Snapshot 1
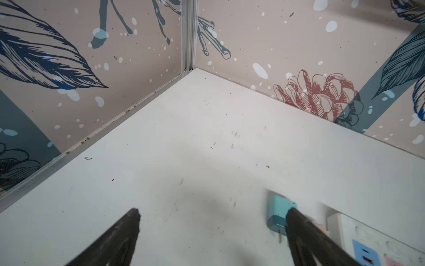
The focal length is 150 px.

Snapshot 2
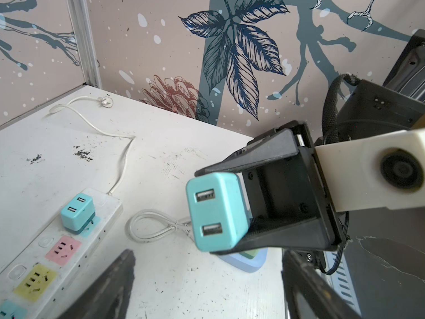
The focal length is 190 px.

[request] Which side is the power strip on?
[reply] left
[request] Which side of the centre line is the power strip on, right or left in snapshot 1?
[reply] right
